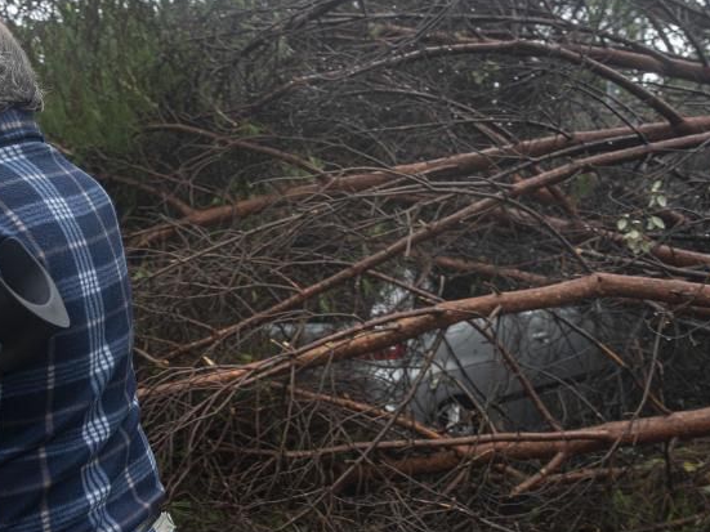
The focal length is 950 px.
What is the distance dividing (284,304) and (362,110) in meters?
1.72

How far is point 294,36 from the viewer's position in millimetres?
4751

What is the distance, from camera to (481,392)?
3.97m

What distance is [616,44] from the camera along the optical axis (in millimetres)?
4934

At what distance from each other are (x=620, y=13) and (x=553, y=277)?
6.19 ft

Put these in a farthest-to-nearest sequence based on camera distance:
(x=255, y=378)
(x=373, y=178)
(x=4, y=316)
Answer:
(x=373, y=178) > (x=255, y=378) > (x=4, y=316)

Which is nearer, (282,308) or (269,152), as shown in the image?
(282,308)

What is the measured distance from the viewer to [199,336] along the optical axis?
365 cm

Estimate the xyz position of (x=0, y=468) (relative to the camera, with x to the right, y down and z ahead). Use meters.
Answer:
(-0.52, 0.30, 1.36)

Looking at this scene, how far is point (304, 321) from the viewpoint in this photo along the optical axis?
3.37 m

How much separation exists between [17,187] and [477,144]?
3508 mm

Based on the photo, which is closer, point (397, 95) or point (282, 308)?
point (282, 308)

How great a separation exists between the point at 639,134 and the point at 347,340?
1.72 meters

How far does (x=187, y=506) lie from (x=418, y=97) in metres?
2.20

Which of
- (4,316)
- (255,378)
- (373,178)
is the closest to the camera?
(4,316)

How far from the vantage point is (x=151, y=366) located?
3.56 metres

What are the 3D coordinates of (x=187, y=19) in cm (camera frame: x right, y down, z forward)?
(-84, -123, 481)

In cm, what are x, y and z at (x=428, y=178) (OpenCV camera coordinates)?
(31, -38, 417)

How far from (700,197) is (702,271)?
84 centimetres

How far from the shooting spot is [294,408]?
10.4ft

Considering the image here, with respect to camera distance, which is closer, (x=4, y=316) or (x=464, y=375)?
(x=4, y=316)

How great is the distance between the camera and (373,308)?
3765 millimetres

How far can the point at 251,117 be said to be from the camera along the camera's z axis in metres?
4.77
